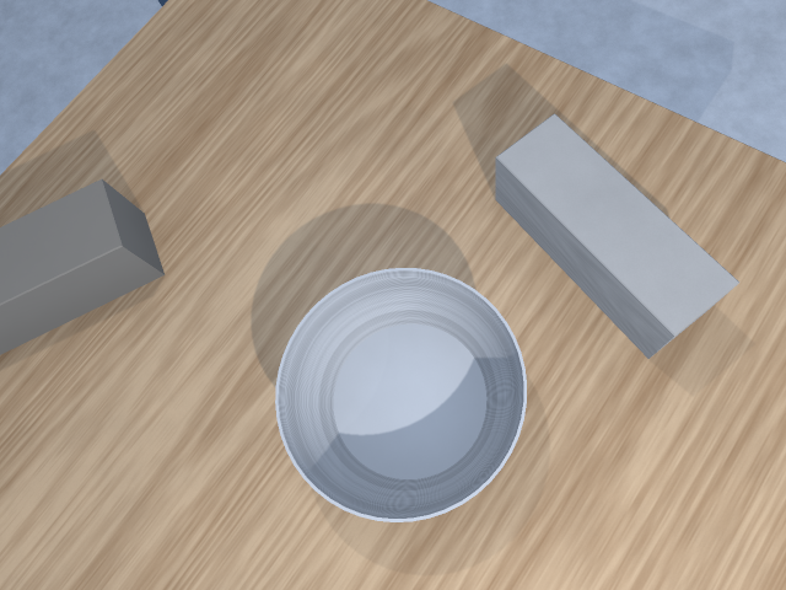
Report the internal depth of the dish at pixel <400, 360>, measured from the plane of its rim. 41 mm
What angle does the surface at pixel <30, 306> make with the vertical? 0°
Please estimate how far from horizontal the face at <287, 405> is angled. 71°
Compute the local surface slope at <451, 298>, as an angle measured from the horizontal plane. 66°
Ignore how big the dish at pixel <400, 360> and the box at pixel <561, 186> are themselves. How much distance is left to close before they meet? 58 mm
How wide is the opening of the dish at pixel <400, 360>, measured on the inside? 129 mm
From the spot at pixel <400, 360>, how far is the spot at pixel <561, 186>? 137 mm
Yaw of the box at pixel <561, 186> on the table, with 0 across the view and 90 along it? 54°
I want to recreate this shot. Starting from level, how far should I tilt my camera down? 69°
